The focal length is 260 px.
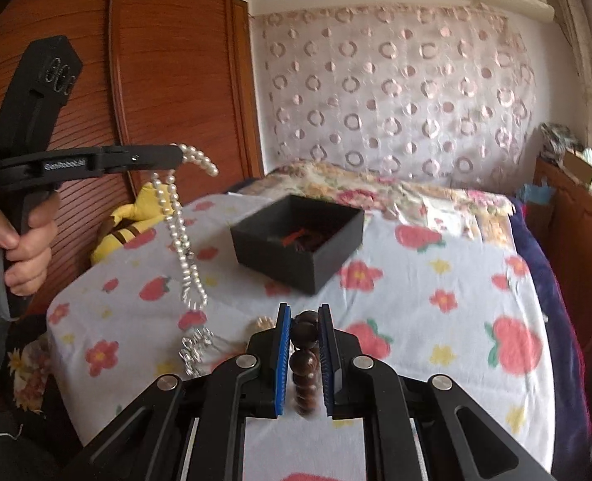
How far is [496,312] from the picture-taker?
21.7cm

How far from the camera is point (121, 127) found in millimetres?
704

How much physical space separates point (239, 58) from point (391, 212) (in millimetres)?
1142

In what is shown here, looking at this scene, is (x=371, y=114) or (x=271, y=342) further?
(x=371, y=114)

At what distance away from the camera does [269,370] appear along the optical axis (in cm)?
7.8

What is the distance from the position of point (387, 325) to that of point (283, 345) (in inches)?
6.99

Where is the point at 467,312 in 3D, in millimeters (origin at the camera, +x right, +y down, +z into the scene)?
(188, 78, 227)

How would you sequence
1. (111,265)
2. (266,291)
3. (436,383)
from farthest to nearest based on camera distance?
(111,265), (266,291), (436,383)

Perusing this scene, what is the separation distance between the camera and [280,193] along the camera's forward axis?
1188mm

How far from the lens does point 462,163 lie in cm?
163.2

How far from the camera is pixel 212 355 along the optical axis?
0.721 ft

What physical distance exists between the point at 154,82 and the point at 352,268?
1033 mm

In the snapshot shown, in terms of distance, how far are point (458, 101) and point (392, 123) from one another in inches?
22.69

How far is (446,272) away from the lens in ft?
0.942

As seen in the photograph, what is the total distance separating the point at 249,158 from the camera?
145.0 centimetres

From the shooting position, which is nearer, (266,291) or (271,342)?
(271,342)

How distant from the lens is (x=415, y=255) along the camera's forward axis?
0.325 meters

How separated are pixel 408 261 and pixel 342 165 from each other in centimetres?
196.0

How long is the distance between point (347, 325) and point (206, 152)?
1149 mm

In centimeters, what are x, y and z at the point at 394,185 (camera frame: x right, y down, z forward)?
(52.3, -29.6, 127.0)

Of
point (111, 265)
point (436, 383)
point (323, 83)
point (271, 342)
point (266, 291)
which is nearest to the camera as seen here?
point (436, 383)

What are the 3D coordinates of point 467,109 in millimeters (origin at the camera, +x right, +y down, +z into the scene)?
(1259, -990, 1407)

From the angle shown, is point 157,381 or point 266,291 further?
point 266,291
